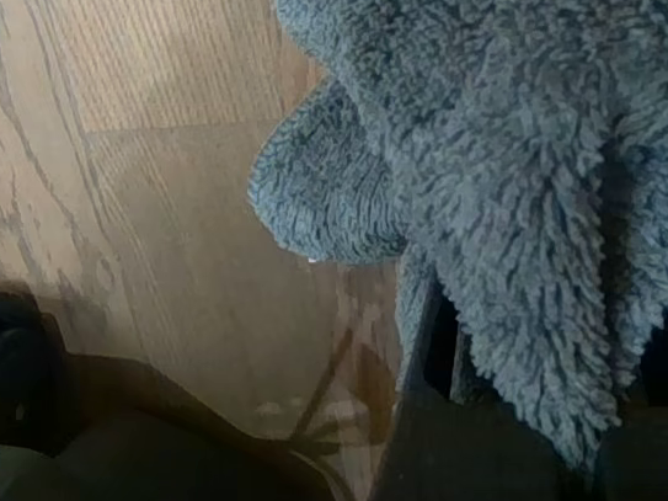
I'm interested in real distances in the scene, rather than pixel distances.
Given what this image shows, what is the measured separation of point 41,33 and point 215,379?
0.835 ft

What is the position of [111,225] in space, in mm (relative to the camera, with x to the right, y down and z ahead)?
(-142, -18, 548)

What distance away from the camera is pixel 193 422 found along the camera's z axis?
610 mm

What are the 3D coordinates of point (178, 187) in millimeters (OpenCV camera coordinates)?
(-96, -42, 526)

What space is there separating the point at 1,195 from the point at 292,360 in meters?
0.216

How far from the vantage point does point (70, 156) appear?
0.530 meters

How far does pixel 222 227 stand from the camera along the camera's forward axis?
1.749 ft

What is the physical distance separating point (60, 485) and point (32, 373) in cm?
16.3

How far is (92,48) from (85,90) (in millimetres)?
28

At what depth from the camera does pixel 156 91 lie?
497 millimetres

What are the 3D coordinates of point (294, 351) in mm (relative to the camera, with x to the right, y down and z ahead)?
(-25, 68, 566)

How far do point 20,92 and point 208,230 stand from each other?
0.139 m

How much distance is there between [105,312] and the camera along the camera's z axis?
581mm

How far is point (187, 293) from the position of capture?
1.842ft

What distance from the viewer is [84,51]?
0.494 metres

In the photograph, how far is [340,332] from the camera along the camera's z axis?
21.78 inches

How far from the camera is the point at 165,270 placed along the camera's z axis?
21.90 inches

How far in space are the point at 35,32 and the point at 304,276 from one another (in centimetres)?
21.8
